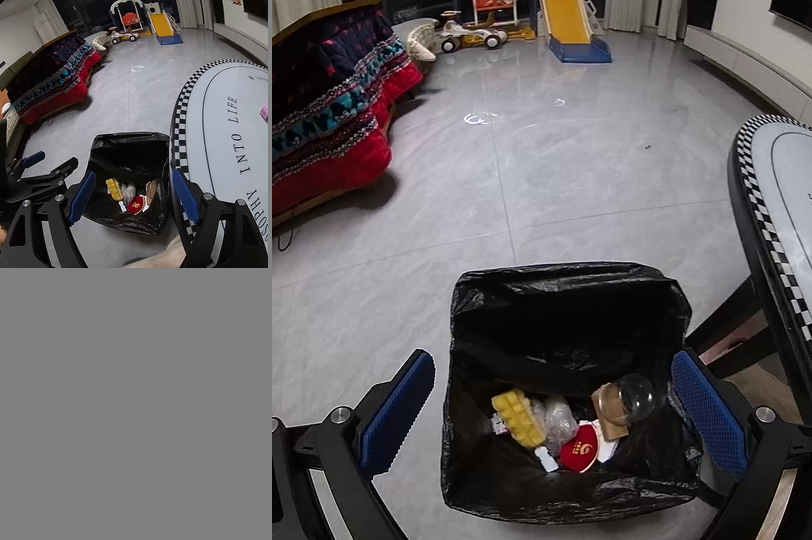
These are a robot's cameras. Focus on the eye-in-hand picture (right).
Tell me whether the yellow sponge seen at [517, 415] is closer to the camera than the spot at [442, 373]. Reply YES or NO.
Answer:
YES
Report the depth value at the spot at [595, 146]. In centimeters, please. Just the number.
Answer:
96
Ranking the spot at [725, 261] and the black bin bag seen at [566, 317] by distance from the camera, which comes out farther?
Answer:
spot at [725, 261]
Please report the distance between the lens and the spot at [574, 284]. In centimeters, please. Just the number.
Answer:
41
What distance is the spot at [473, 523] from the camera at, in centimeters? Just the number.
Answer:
38
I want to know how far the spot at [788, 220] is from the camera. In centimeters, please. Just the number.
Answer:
22
